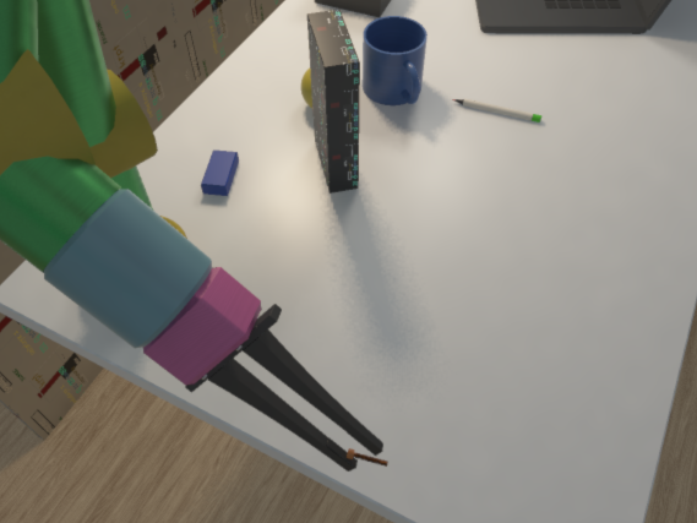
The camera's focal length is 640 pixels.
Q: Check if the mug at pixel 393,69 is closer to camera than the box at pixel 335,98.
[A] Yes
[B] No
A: B
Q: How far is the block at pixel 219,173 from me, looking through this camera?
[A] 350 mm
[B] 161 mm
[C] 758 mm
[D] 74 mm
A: C
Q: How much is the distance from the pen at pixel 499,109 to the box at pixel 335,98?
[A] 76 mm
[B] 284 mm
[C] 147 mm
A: B
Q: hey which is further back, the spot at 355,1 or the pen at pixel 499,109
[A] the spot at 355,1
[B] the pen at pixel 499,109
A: A
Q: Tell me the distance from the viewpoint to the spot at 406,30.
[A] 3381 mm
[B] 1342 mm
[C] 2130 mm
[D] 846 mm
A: D
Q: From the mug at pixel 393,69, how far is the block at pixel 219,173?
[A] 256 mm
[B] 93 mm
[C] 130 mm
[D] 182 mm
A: A
